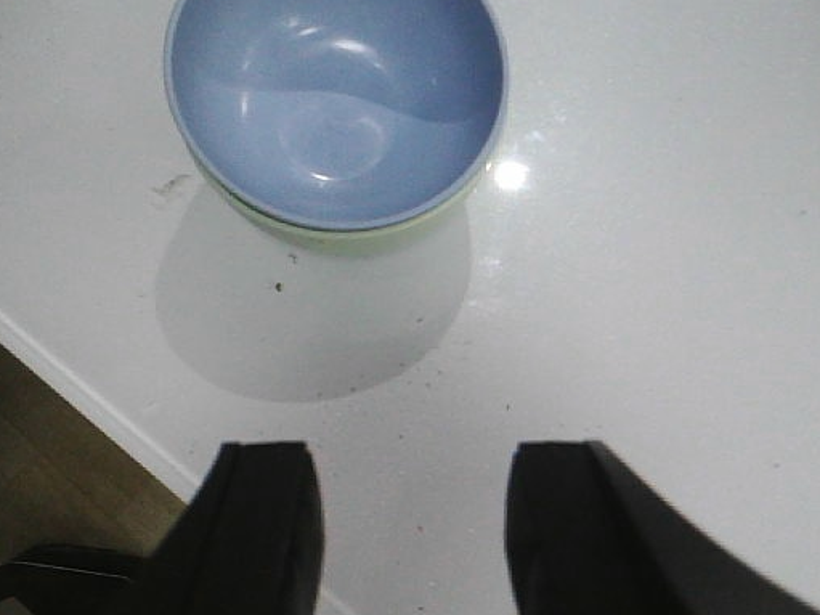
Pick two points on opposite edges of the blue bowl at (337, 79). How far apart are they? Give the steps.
Physical span: about 13.4 cm
Edge pixels: (166, 77), (504, 77)
Apparent span = 504 - 166 = 338 px
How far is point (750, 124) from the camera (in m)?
0.391
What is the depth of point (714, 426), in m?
0.330
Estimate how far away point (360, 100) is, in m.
0.369
